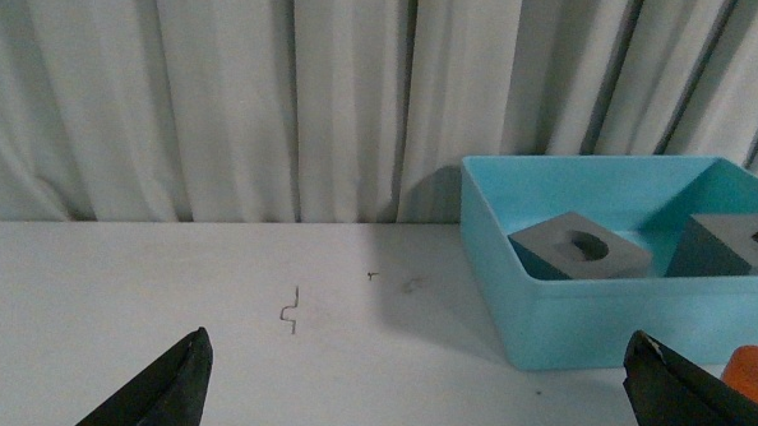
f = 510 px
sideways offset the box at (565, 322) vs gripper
Right by 15.4 cm
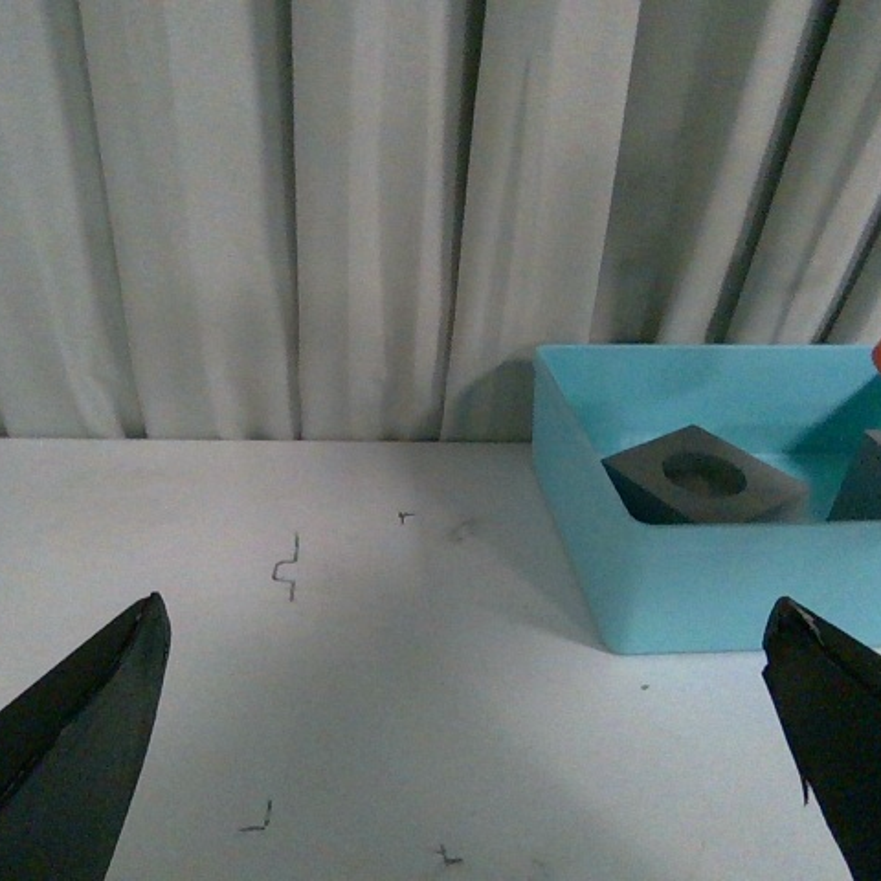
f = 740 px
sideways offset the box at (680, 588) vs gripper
Right by 15.3 cm
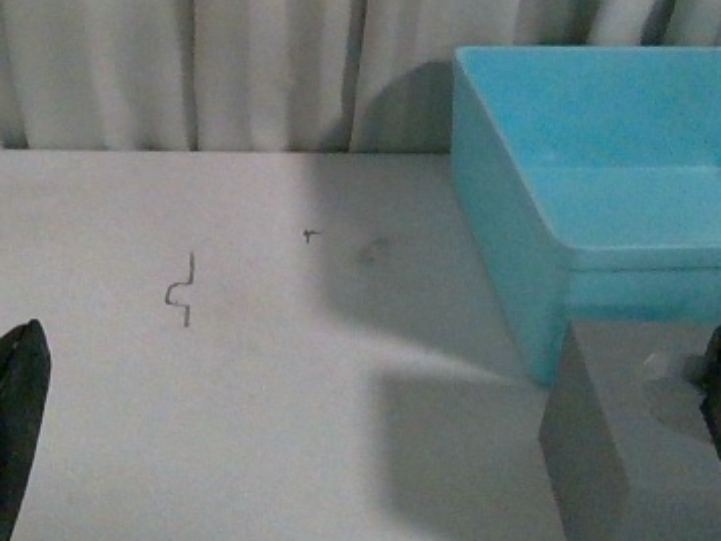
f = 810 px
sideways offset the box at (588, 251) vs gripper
Right by 13.3 cm
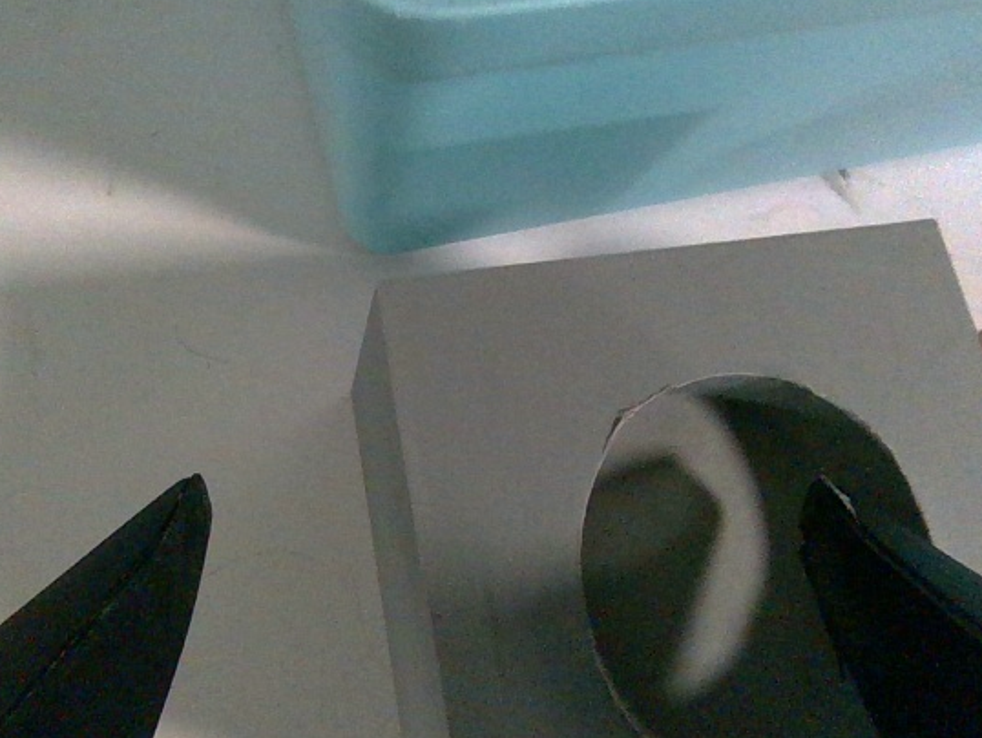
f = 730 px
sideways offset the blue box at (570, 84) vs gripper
Right by 1.3 cm
